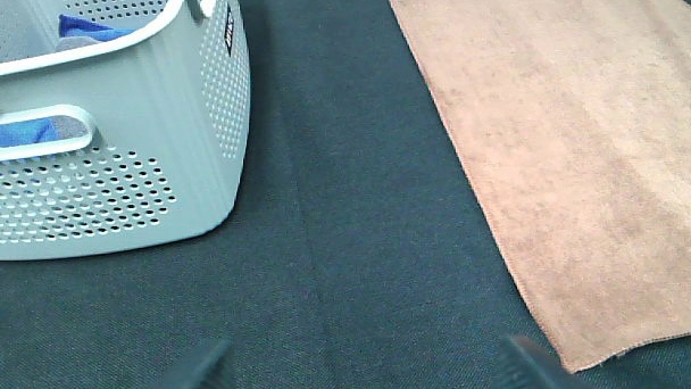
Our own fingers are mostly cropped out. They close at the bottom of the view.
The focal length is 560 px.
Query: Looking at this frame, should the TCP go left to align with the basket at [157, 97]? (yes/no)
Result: Yes.
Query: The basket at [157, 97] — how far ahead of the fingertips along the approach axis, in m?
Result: 0.277
